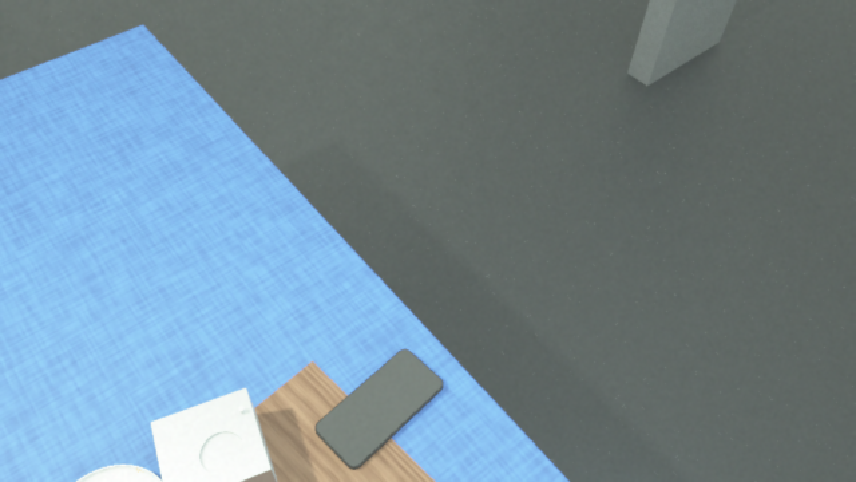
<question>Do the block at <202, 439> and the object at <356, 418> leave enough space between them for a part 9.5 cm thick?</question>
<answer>No</answer>
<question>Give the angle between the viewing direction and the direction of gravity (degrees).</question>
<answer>Roughly 38 deg</answer>
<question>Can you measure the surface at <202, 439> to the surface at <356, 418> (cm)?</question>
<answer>Roughly 17.5 cm</answer>
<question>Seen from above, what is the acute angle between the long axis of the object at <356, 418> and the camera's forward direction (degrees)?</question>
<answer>Roughly 43 deg</answer>
